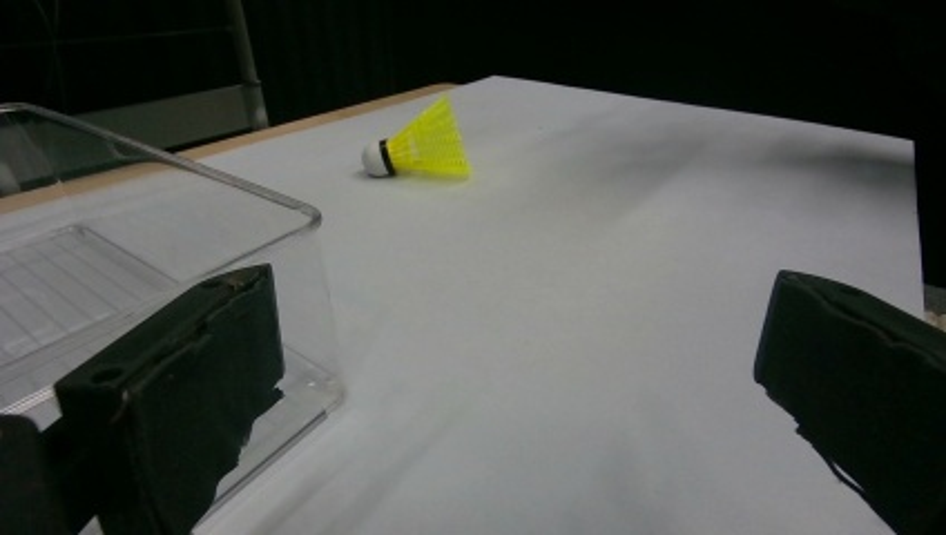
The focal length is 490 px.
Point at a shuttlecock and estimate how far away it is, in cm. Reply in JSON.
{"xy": [422, 150], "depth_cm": 37.9}
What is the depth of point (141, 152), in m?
0.210
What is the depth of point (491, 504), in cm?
15.5
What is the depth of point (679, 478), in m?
0.165
